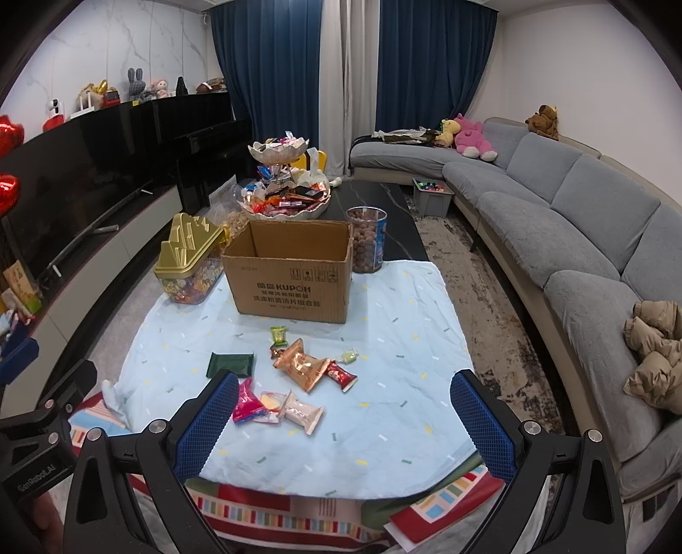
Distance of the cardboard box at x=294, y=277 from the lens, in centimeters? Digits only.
44.6
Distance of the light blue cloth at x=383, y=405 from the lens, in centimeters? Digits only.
38.5
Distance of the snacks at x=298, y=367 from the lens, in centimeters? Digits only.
40.5
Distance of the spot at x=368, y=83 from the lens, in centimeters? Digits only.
203.0
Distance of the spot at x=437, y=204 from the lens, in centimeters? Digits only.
175.3
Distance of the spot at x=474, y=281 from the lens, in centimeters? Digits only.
125.9
